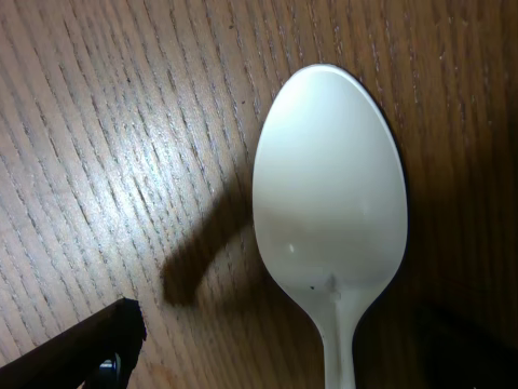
> Tell me the sideways offset of the white spoon at x=330, y=220 relative to the end effector. Measure in metres.
0.015 m to the right.
> What's the along-axis gap between the gripper tips and the white spoon at x=330, y=220 (metres)?
0.007 m.
> Compute the up-down displacement of the white spoon at x=330, y=220 from the gripper's pointing axis in the gripper frame.
[1] 0.027 m up
[2] 0.027 m down
1
